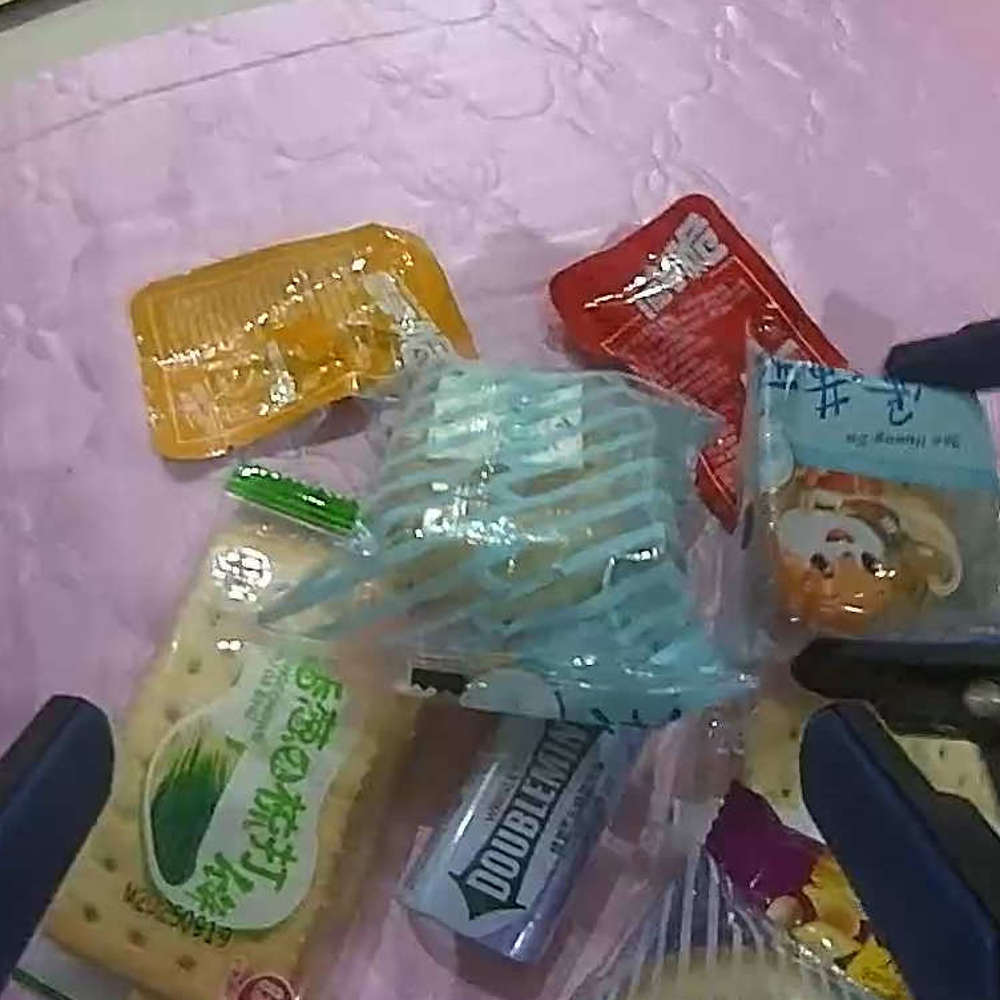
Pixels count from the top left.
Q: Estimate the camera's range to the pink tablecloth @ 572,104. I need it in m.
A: 0.279 metres.
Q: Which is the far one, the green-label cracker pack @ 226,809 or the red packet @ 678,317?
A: The red packet.
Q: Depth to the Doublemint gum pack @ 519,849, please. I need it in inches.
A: 5.5 inches.
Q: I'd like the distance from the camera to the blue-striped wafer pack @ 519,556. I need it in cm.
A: 14.2 centimetres.
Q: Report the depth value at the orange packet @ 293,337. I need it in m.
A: 0.214 metres.
